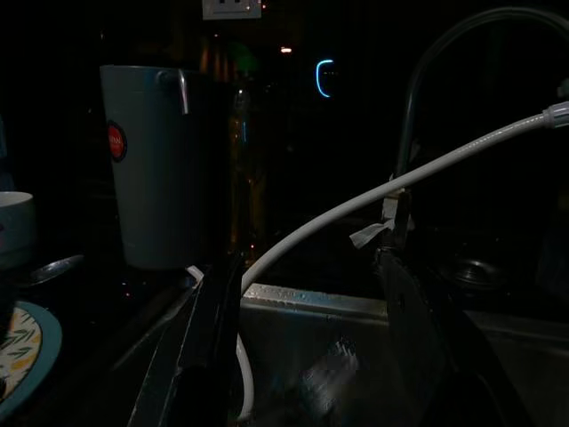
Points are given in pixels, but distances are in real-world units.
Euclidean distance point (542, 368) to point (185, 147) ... 46.4 centimetres
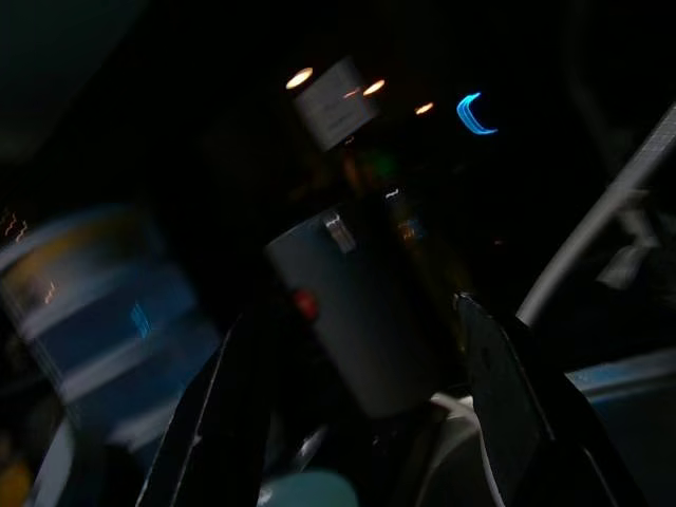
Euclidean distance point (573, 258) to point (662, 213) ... 9.1 centimetres
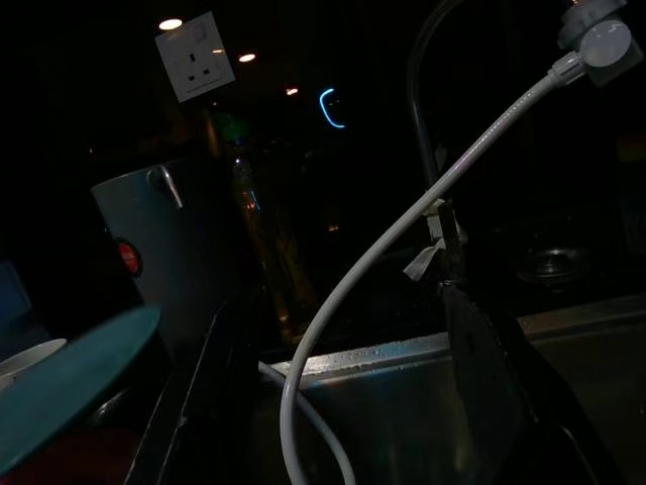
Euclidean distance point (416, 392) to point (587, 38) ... 34.6 centimetres
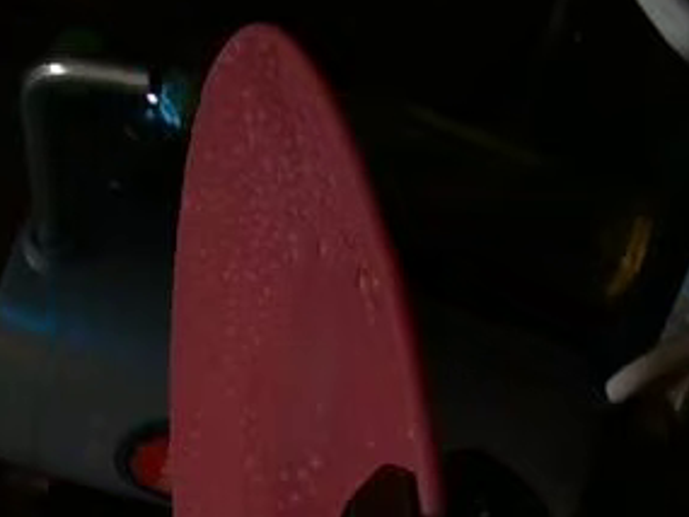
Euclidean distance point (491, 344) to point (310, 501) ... 24.6 centimetres
